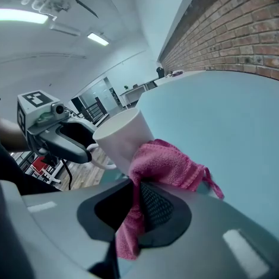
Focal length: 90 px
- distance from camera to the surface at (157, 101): 44 cm.
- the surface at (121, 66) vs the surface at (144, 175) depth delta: 317 cm.
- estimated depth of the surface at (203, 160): 12 cm.
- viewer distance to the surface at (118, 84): 384 cm.
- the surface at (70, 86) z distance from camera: 331 cm.
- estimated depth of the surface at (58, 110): 14 cm.
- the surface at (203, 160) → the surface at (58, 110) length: 28 cm.
